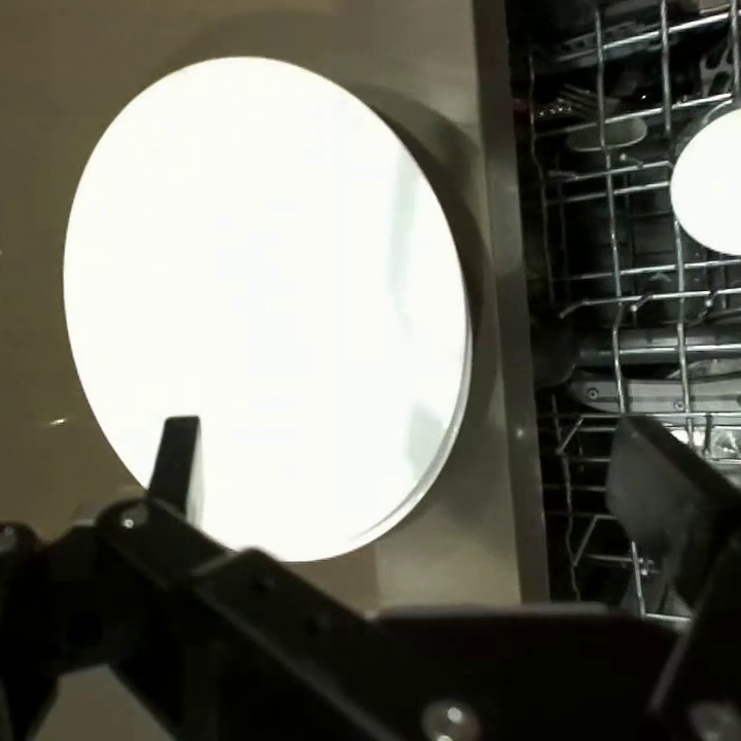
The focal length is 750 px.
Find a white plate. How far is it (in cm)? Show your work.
Position in the image: (268, 300)
Edge pixels: (222, 59), (309, 558)
Apparent size = sqrt((309 - 222)^2 + (558 - 59)^2) = 507 px
True size ≈ 20.6 cm
Distance from the camera = focal length * true size / apparent size = 750 * 20.6 / 507 = 30.5 cm
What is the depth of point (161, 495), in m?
0.13
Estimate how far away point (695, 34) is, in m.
0.51
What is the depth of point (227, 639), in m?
0.09
